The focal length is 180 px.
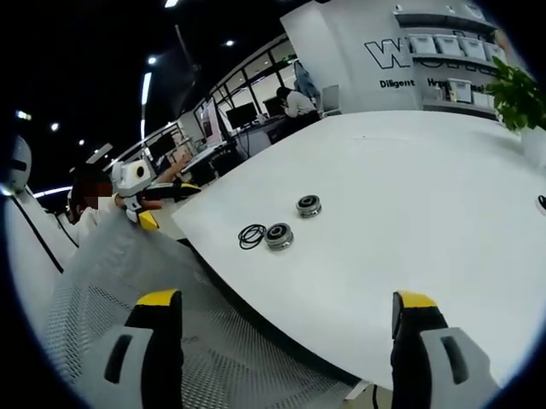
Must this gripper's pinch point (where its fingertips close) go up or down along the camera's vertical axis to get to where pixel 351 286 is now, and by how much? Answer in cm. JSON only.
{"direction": "down", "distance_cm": 2.0}

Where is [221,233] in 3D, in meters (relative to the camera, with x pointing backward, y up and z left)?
(-0.353, -0.048, 0.122)

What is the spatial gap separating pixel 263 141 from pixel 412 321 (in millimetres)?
2478

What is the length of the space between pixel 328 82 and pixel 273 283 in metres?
2.675

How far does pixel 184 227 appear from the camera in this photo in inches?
17.75

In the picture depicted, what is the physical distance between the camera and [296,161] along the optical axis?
1.781 ft

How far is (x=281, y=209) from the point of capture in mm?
346

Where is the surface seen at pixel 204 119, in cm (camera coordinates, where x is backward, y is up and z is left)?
(-93.9, 55.0, 47.2)

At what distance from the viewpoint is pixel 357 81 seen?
1.858 metres

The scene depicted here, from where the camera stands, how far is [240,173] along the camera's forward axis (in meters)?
0.657

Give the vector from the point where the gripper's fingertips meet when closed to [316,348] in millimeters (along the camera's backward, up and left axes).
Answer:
(-2, -66, -29)

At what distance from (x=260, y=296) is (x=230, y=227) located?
19.1 centimetres

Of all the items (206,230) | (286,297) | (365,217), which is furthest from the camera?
(206,230)

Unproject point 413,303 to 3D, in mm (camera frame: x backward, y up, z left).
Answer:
(-70, -53, -73)

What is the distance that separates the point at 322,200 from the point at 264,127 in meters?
2.130

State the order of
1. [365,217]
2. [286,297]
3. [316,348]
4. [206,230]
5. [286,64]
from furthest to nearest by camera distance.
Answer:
[286,64] → [206,230] → [365,217] → [286,297] → [316,348]

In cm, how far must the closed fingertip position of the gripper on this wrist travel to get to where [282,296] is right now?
7.6

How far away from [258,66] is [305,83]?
7.163ft

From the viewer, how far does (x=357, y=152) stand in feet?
1.477

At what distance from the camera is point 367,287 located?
0.161m

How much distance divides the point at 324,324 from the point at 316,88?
2787mm

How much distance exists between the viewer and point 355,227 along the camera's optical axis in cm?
23.8

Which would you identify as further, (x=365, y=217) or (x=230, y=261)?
(x=230, y=261)

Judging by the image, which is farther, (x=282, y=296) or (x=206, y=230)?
(x=206, y=230)

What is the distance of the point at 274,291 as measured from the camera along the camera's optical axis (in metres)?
0.200

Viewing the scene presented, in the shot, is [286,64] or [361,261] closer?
[361,261]

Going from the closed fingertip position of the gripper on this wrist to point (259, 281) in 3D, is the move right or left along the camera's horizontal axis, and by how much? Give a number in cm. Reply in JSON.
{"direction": "left", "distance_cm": 3.2}
